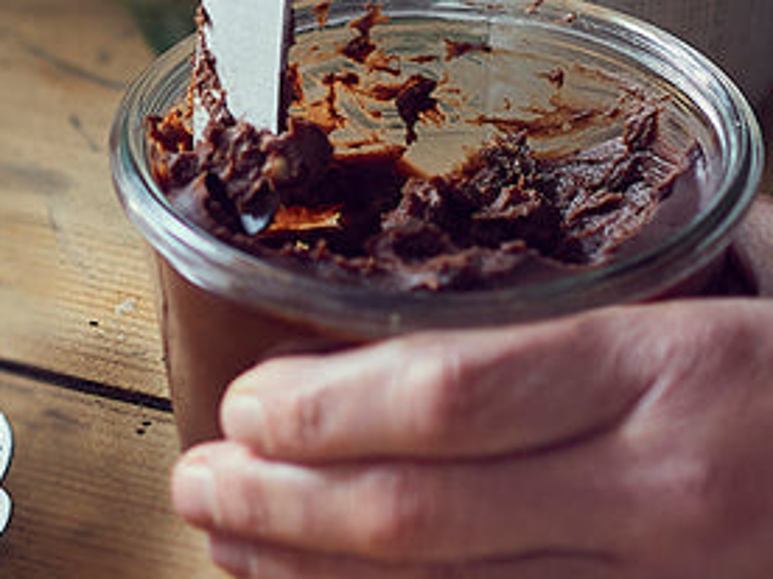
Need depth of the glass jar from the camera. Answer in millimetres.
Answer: 786 mm
